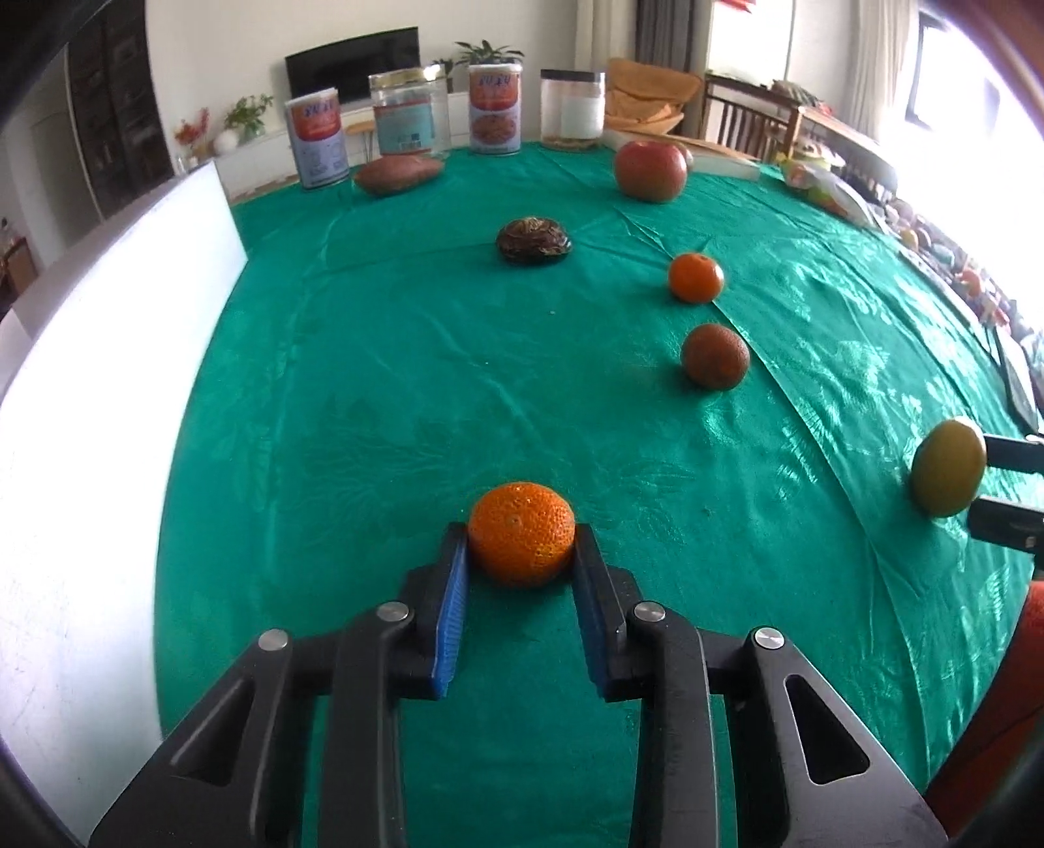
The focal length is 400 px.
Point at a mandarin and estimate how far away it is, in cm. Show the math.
Pixel: (520, 525)
Edge pixels: (468, 534), (574, 534)
Size in pixels = 574 − 468 = 106 px
Actual size ≈ 3.0 cm
Distance = focal length × actual size ÷ size in pixels = 400 × 3.0 ÷ 106 = 11.3 cm
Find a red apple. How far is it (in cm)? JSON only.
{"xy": [650, 172], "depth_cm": 28.3}
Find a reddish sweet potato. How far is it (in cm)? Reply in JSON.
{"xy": [393, 175], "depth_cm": 30.3}
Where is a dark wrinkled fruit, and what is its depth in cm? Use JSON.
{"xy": [530, 239], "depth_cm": 22.0}
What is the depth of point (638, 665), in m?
0.067
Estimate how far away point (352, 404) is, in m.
0.167
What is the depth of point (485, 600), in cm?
11.9
